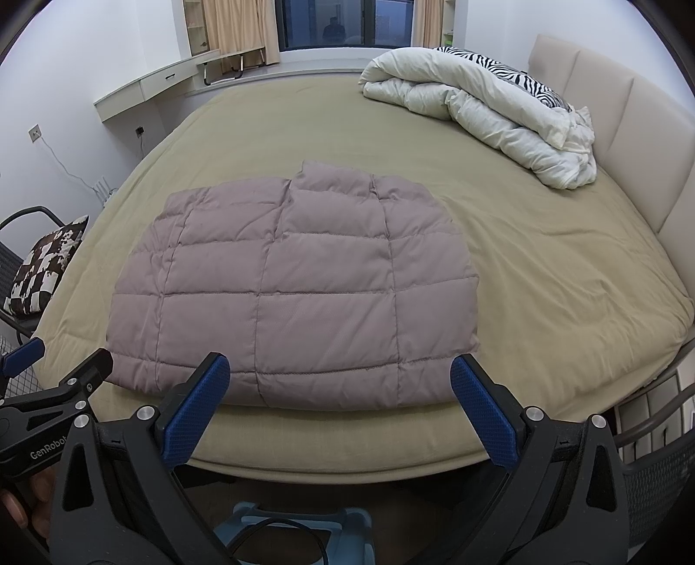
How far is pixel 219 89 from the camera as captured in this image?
1.637 m

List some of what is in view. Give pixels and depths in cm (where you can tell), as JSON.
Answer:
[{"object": "zebra-print pillow", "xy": [504, 72]}, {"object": "white duvet", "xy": [482, 117], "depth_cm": 61.3}, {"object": "padded headboard", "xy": [616, 130]}]

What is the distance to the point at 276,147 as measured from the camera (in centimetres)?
59.5

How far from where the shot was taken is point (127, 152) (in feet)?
4.708

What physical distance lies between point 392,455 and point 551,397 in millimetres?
203

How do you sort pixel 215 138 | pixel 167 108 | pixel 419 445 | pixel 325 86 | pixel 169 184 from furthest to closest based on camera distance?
pixel 167 108 → pixel 325 86 → pixel 215 138 → pixel 169 184 → pixel 419 445

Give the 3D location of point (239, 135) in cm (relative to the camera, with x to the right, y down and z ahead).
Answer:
(-27.5, -40.6, 66.3)

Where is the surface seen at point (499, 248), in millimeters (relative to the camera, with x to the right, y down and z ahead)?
(244, -42, 343)

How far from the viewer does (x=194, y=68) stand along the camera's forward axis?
57.42 inches

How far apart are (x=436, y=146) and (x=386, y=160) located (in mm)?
190

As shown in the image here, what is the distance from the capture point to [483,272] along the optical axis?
0.319 metres

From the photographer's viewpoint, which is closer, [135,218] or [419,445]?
[419,445]

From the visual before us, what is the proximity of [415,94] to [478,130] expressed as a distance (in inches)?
10.47

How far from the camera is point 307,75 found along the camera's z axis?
1.610m

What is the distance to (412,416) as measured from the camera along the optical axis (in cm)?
22.1

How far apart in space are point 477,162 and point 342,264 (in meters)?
0.543

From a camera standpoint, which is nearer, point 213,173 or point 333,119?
point 213,173

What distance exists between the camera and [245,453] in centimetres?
21.0
